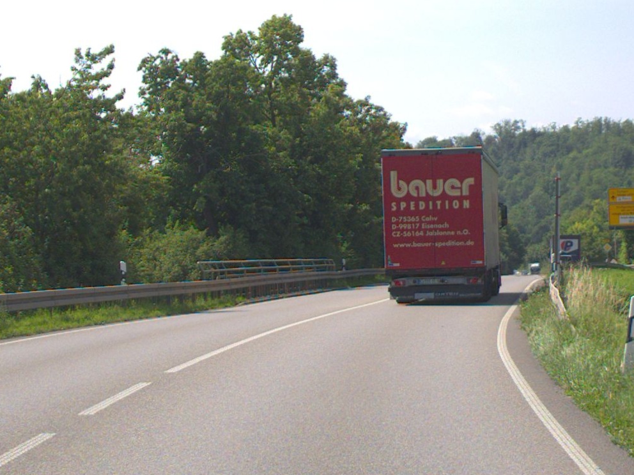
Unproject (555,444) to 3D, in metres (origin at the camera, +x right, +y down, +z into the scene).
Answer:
(1.73, 1.49, 15.84)

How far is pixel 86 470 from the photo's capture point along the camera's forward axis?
45.4 ft

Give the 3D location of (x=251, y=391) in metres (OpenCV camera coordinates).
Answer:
(-0.62, 1.46, 20.84)

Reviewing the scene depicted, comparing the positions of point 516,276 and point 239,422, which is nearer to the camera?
point 239,422

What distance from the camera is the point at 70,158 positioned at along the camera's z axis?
5399 cm

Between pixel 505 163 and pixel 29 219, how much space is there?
1172 centimetres

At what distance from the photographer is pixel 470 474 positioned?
45.2 feet

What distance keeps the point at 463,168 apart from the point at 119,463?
133 ft

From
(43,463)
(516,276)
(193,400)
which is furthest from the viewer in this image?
(516,276)

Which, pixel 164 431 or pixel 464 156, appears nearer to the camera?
pixel 164 431

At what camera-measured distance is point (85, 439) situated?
15.9 metres

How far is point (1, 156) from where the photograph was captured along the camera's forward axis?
183 ft

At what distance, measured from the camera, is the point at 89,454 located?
48.6 ft

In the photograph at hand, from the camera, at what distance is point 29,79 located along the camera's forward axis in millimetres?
58080

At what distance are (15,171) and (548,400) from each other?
36.0 metres

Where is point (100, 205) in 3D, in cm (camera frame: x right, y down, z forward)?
(-553, -81, 5614)

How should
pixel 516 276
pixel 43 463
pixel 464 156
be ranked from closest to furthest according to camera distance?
1. pixel 43 463
2. pixel 464 156
3. pixel 516 276

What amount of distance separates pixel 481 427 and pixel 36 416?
3626 millimetres

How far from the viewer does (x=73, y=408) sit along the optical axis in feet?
61.4

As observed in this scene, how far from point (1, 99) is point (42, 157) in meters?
2.88

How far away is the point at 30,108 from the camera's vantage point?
182 ft

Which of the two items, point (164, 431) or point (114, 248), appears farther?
point (114, 248)

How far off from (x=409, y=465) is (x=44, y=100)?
143ft
